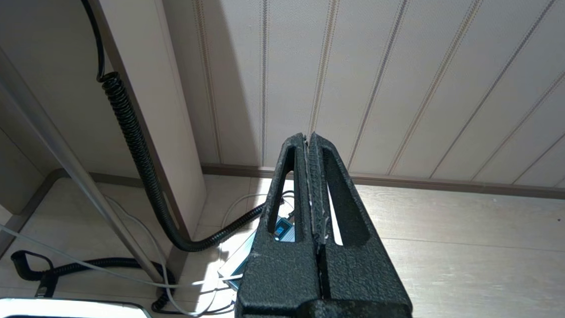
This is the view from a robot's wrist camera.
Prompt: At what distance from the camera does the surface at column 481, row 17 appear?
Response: roughly 50.1 cm

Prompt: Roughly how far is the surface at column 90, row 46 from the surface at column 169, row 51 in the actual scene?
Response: roughly 15.3 cm

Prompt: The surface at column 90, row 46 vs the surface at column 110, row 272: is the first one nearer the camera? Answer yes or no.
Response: yes

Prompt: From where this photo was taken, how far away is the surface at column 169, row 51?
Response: roughly 54.9 cm

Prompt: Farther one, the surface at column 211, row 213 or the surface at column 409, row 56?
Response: the surface at column 211, row 213

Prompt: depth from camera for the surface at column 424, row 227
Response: roughly 85.4 cm

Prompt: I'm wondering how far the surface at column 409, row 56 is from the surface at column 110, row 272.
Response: roughly 78.6 cm

